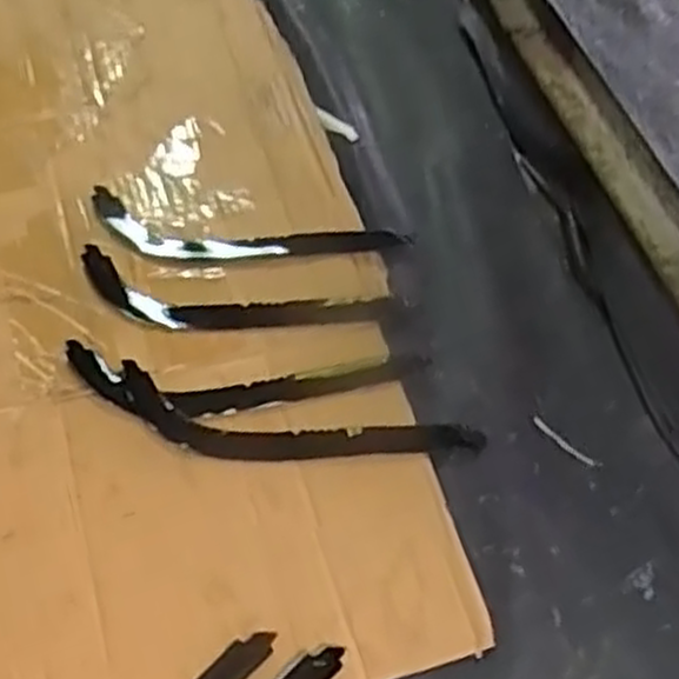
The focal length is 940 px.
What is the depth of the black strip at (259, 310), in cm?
58.9
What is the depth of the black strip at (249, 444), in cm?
55.1
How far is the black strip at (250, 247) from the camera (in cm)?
61.4
